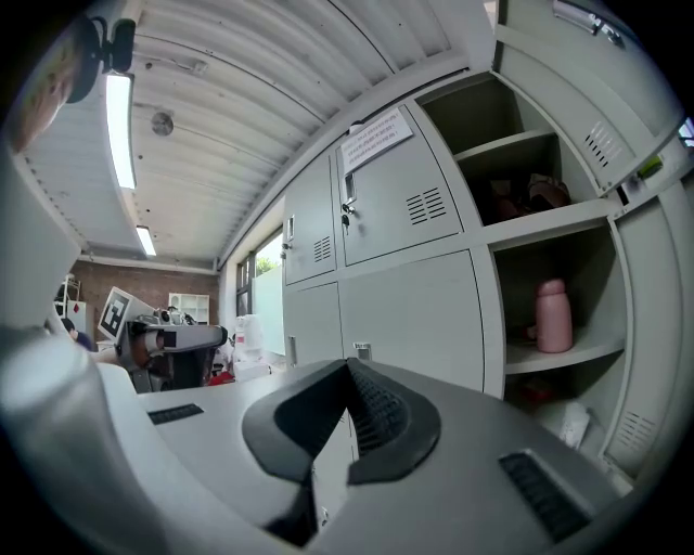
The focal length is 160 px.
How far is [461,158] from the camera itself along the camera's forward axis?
0.918 ft

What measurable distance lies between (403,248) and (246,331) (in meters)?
1.63

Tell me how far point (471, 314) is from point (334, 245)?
0.34m

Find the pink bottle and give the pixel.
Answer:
(553, 318)

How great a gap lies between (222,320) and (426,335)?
4.42m

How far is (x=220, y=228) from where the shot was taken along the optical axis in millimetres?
2512

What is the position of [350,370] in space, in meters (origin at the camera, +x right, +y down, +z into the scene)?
(0.002, 0.061, 0.100)

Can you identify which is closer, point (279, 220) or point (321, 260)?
point (321, 260)

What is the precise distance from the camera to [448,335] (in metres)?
0.24

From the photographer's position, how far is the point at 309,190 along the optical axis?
0.55m

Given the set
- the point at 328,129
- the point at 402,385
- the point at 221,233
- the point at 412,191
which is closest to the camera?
the point at 402,385

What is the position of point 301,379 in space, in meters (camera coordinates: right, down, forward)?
(-0.025, 0.055, 0.079)

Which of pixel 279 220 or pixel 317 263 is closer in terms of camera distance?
pixel 317 263

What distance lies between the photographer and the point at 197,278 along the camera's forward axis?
334.6 centimetres

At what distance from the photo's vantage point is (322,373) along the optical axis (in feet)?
0.29

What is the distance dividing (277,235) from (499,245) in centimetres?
270.9

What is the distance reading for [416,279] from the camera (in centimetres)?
28.3

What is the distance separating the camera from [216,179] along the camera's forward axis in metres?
1.51
